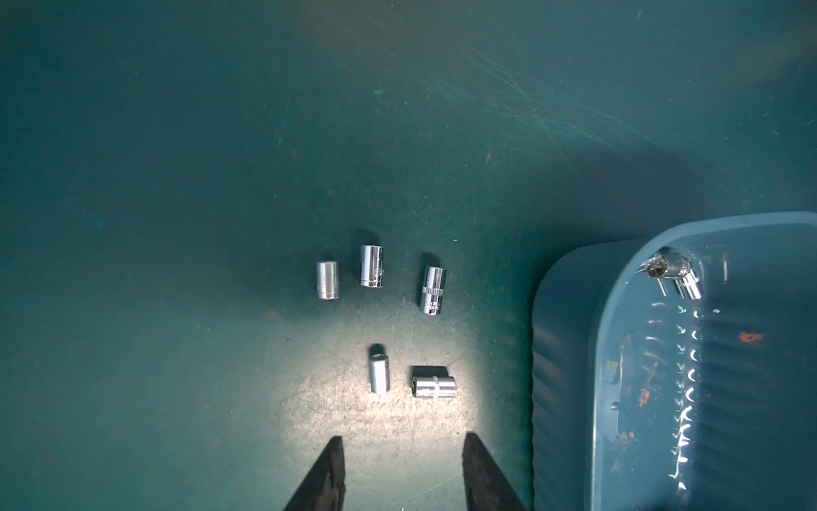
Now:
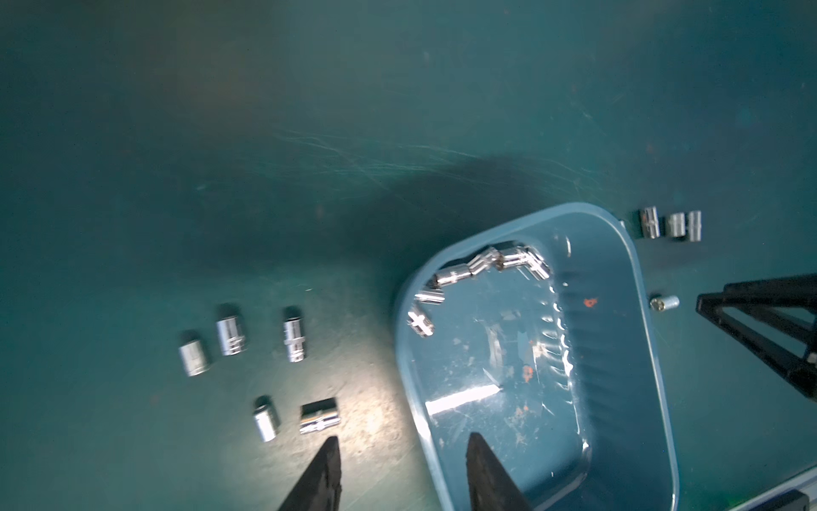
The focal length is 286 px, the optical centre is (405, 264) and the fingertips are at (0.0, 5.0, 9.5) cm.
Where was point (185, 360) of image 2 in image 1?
[320, 279]
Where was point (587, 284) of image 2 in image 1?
[752, 315]
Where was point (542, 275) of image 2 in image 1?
[692, 294]
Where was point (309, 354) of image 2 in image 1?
[441, 311]
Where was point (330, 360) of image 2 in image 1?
[456, 325]
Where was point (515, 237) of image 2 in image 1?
[675, 245]
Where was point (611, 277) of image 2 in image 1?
[798, 312]
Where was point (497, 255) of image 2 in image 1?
[659, 261]
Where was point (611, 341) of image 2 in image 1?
[765, 386]
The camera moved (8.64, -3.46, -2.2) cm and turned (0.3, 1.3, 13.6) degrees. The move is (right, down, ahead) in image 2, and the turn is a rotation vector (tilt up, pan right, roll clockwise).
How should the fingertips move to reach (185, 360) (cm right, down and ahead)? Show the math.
Match in image 1: (320, 279)
Lens distortion: small
Without the rotation = (320, 279) rotated by (-0.3, -1.3, -13.6) degrees = (319, 301)
Disparity in x = 319 - 185 = 134 px
Pixels from centre = 319 - 405 = -86 px
Depth = (focal length × move right - pixels from centre × move ahead) / disparity = (286 × 8.64 - (-86) × (-2.2)) / 134 = (2471.04 - 189.2) / 134 = 2281.84 / 134 = 17.0 cm
Right of the camera ≈ -13.1 cm
Down from the camera ≈ 5.3 cm
Offset = (right, down, depth) - fingertips = (-13.1, 5.3, 17.0) - (0.0, 5.0, 9.5) = (-13.1, 0.3, 7.5) cm
Between the fingers? no
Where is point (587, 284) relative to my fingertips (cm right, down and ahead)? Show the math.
Match in image 1: (752, 315)
Lens distortion: small
Without the rotation = (752, 315) rotated by (-0.3, -1.3, -13.6) degrees = (739, 235)
Disparity in x = 739 - 587 = 152 px
Pixels from centre = 739 - 405 = 334 px
Depth = (focal length × move right - pixels from centre × move ahead) / disparity = (286 × 8.64 - 334 × (-2.2)) / 152 = (2471.04 - (-734.8)) / 152 = 3205.84 / 152 = 21.1 cm
Right of the camera ≈ 13.4 cm
Down from the camera ≈ 1.3 cm
Offset = (right, down, depth) - fingertips = (13.4, 1.3, 21.1) - (0.0, 5.0, 9.5) = (13.4, -3.7, 11.6) cm
Between the fingers? no
